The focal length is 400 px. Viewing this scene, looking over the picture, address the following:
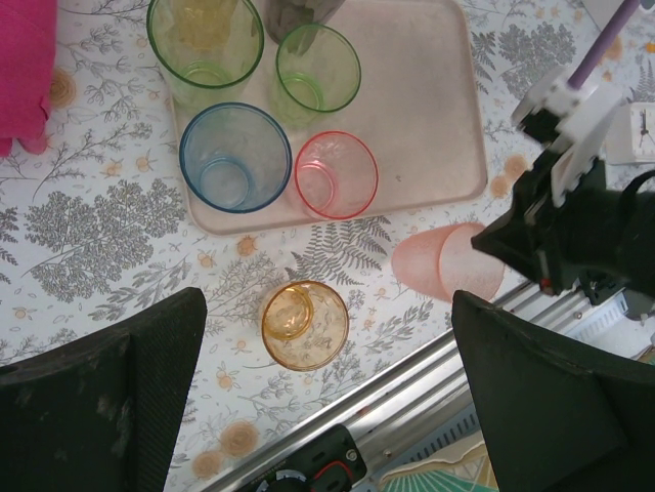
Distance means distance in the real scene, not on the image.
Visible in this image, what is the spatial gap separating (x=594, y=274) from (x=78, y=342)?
67.9 cm

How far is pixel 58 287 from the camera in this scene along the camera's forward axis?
0.384m

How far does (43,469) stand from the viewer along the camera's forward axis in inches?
2.69

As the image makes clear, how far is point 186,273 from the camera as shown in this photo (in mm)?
422

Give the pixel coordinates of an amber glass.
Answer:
[305, 325]

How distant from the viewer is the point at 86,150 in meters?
0.393

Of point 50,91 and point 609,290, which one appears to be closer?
point 50,91

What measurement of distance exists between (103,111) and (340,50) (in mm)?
243

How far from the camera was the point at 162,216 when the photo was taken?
41.4 cm

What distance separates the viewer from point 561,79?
0.765ft

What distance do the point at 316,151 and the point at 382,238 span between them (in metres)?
0.131

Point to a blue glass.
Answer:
(234,156)

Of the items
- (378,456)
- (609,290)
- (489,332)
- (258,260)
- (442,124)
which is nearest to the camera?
(489,332)

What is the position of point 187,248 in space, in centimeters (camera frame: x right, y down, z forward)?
(-14.3, 0.2, 42.2)

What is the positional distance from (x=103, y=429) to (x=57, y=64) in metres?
0.429

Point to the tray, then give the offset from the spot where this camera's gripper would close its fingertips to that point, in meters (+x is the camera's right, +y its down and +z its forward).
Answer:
(430, 113), offset (0.136, -0.190, 0.363)

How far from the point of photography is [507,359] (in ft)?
0.337

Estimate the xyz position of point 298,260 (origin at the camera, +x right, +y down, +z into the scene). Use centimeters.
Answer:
(-2.9, 1.6, 46.0)

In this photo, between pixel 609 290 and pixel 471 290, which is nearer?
pixel 471 290

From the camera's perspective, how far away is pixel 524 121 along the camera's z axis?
0.244m
